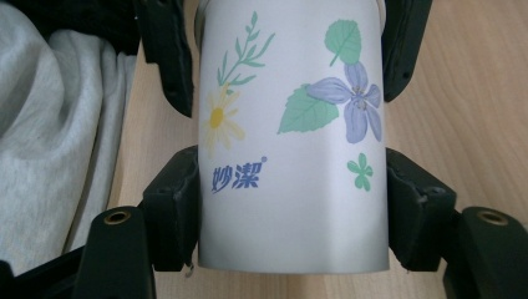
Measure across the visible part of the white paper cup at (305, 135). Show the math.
Actual size ~ 5.3 cm
Edges: (199, 137), (384, 135)
Apparent size = sqrt((384 - 199)**2 + (137 - 135)**2) = 185 px
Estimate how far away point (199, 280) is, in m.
0.159
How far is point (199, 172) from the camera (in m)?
0.081
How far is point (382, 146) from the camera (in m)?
0.077
